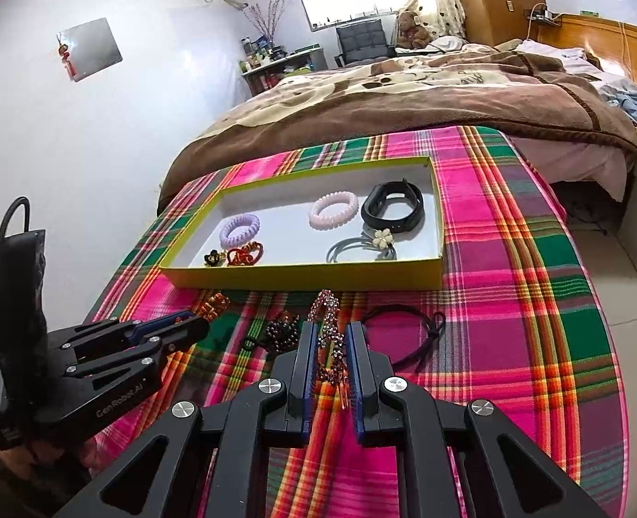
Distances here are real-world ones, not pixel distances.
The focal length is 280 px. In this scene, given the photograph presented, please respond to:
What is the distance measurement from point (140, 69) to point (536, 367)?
2.17 m

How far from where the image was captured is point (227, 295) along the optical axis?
0.26 m

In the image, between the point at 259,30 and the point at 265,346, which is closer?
the point at 265,346

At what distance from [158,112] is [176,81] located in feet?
1.12

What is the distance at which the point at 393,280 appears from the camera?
0.19 meters

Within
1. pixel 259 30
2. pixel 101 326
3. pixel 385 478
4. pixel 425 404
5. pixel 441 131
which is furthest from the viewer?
pixel 259 30

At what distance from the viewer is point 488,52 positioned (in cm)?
95.2

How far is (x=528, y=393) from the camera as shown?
0.12m

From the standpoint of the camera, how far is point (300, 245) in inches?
10.70

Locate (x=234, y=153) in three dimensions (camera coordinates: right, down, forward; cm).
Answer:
(-26.0, -32.4, 80.4)

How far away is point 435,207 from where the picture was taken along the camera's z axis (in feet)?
0.80

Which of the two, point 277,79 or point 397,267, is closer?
point 397,267

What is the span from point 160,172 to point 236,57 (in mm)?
1562

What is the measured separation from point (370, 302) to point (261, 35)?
10.507 ft

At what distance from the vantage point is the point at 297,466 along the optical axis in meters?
0.13

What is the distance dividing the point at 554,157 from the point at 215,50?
8.599 ft

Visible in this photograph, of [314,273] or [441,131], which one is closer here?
[314,273]

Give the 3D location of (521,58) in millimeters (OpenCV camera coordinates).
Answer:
(882, -890, 758)

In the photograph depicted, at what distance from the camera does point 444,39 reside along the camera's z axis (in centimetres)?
179.6

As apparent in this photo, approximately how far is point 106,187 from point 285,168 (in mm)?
1389

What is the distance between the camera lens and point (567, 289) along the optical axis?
0.474ft

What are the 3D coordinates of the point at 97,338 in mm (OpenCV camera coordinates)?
(-158, 56, 149)

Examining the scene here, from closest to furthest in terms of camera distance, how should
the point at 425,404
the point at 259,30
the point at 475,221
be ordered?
the point at 425,404 → the point at 475,221 → the point at 259,30
